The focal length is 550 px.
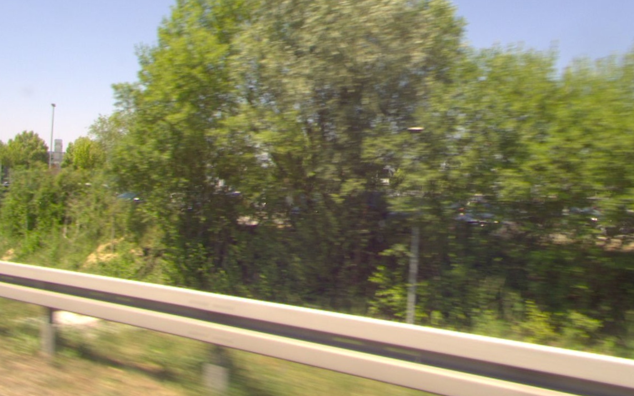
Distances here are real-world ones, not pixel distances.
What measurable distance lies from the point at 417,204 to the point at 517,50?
4.39 m

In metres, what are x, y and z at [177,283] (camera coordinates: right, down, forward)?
(-4.72, 2.79, 19.33)

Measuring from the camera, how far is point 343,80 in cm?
1273

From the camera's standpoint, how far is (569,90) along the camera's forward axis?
1215 centimetres

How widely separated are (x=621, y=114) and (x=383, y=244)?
24.5 feet

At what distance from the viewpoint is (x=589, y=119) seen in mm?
11680

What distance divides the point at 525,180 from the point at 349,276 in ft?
24.0

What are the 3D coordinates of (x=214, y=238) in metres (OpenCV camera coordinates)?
(-4.02, 1.53, 22.19)

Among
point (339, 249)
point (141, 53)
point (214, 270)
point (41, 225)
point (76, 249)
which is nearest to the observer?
point (339, 249)

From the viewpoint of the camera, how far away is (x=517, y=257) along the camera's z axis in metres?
14.1

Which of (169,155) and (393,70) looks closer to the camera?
(393,70)

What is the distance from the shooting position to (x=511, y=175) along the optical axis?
1167 centimetres

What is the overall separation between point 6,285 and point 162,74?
1126cm

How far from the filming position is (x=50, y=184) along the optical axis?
25.7 metres

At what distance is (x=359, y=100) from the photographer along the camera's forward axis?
44.8ft

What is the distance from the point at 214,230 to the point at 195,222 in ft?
3.98

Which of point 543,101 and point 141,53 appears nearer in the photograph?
point 543,101

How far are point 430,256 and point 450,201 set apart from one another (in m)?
1.62

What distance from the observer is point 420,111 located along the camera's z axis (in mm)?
11910

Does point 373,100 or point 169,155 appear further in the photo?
point 169,155

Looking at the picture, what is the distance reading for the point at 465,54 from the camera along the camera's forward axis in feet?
41.9

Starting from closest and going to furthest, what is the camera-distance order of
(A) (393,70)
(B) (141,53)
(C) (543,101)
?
(C) (543,101) < (A) (393,70) < (B) (141,53)

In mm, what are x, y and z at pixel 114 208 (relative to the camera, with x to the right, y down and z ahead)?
(-8623, 404, 24279)
